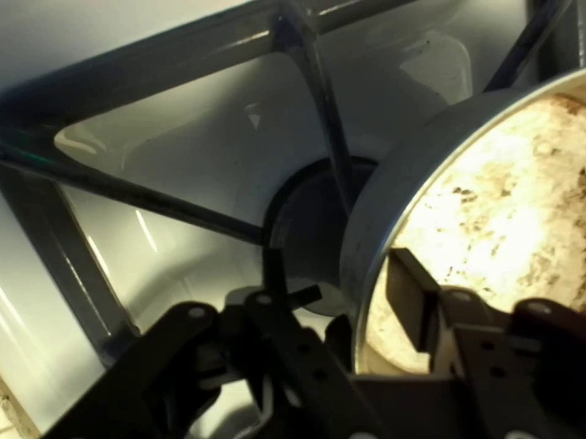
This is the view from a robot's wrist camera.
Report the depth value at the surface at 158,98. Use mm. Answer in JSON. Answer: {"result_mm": 188}
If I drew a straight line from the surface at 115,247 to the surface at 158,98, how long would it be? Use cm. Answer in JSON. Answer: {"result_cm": 7.4}
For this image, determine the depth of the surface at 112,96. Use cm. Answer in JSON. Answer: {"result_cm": 17.2}
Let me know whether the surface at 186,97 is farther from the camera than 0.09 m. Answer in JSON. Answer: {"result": true}
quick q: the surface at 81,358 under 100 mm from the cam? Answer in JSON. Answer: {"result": false}
